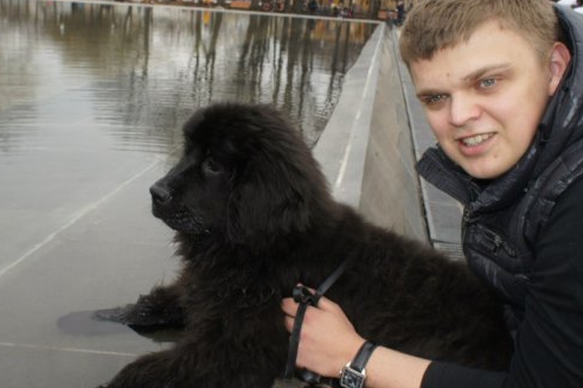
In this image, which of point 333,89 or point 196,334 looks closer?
point 196,334

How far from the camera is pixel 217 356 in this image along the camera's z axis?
2.28m

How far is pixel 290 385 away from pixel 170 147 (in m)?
4.08

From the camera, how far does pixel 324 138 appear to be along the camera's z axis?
5.42 meters

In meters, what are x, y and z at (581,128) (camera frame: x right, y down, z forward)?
(0.77, -0.17, 1.59)

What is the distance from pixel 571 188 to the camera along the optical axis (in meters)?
1.54

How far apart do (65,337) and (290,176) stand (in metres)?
1.33

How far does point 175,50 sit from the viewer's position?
14511mm

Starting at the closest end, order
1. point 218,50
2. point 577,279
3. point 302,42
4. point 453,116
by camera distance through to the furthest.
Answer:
1. point 577,279
2. point 453,116
3. point 218,50
4. point 302,42

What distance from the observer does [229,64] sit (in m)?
12.6

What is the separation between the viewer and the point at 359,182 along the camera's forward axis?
4.11 m

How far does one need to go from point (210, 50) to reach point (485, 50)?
14245 millimetres

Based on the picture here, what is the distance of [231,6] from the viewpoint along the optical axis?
61837mm

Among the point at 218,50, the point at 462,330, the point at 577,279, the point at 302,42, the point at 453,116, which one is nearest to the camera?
the point at 577,279

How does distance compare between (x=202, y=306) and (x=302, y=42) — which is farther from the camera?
(x=302, y=42)

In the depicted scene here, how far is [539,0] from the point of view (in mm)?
1753

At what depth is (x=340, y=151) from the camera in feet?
16.1

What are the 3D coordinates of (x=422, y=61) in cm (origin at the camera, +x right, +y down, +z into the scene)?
(41, -42, 186)

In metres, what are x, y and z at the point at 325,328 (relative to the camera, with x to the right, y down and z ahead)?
(0.12, 0.50, 2.13)

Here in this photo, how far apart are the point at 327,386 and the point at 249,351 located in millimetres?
336

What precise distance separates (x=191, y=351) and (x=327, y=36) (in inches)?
984

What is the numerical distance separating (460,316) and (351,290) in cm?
43

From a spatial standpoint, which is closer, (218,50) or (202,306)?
(202,306)
